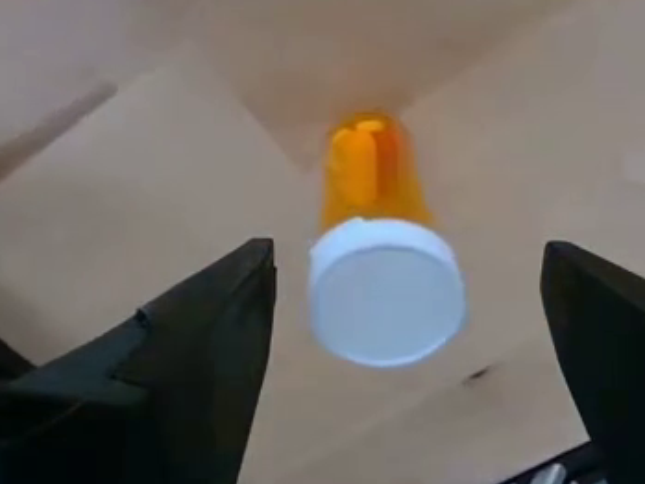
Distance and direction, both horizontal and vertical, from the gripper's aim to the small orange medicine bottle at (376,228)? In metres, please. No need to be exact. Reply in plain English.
The alignment correction needed for the small orange medicine bottle at (376,228) in the gripper's frame is 0.01 metres to the left and 0.01 metres up.
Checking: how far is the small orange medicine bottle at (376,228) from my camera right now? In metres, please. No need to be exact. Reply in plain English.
The small orange medicine bottle at (376,228) lies at roughly 0.10 metres from the camera.
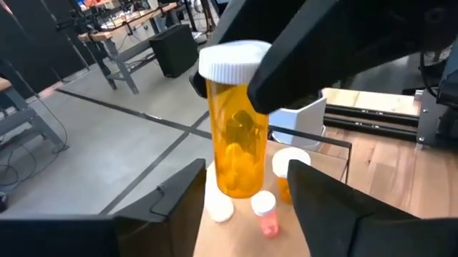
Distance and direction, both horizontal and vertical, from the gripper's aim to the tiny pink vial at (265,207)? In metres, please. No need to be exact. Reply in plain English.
The alignment correction needed for the tiny pink vial at (265,207) in the gripper's frame is 0.03 metres to the right and 0.11 metres down.
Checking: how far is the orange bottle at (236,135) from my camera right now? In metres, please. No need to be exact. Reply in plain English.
The orange bottle at (236,135) lies at roughly 0.10 metres from the camera.
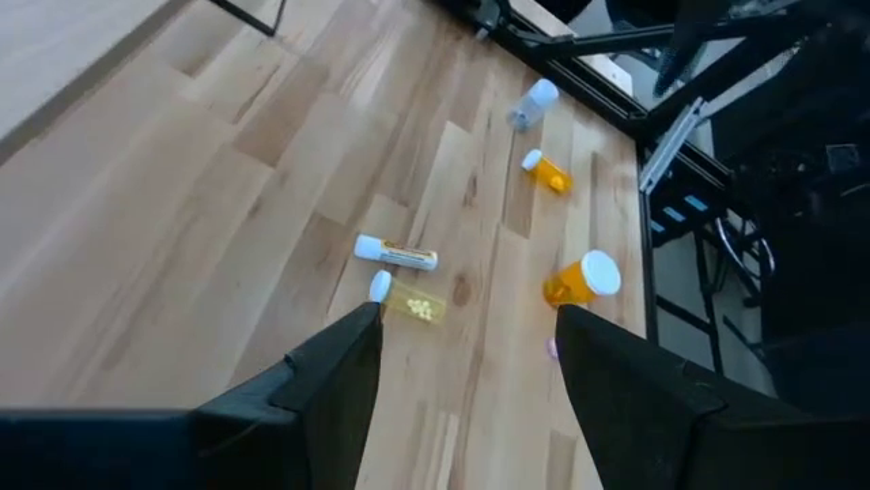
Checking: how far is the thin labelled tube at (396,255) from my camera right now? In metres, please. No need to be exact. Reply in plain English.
The thin labelled tube at (396,255) lies at roughly 0.38 metres from the camera.
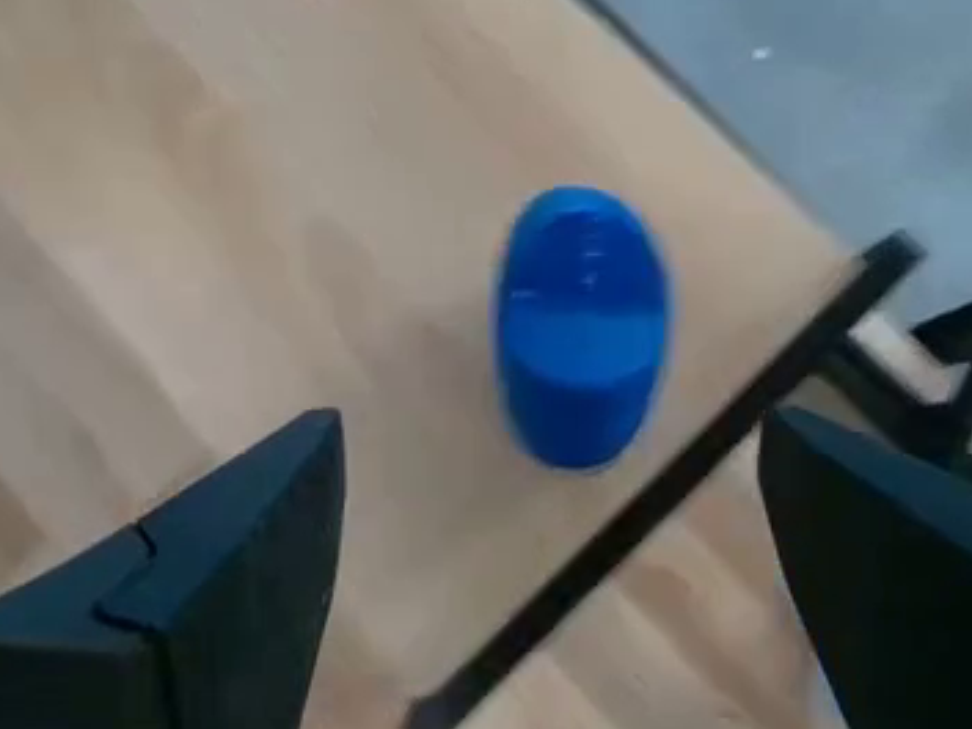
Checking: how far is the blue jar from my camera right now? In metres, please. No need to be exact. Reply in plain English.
The blue jar lies at roughly 0.20 metres from the camera.
